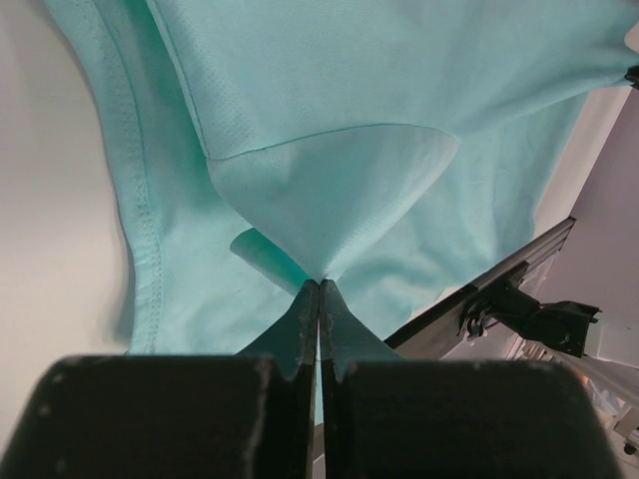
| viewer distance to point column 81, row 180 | 163 millimetres |
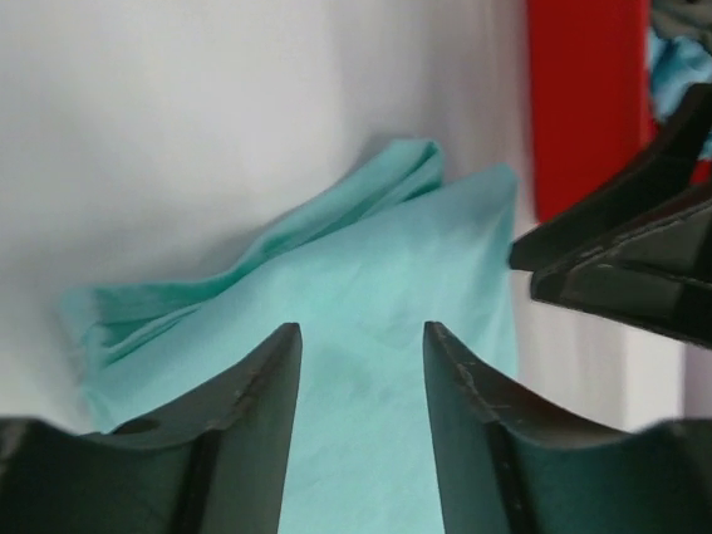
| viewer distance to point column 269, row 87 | 204 millimetres |
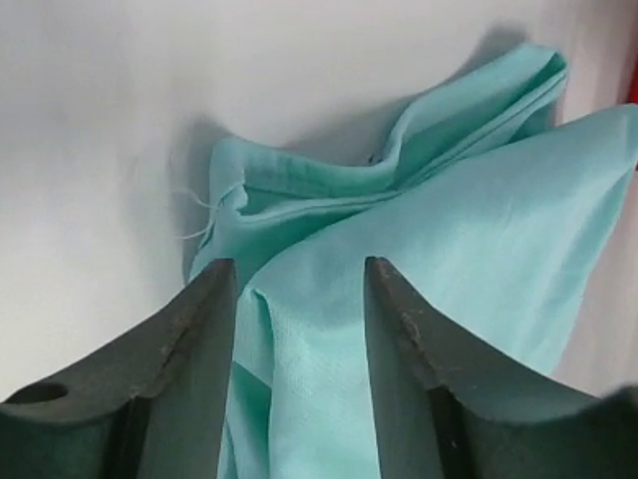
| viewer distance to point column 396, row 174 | 247 millimetres |
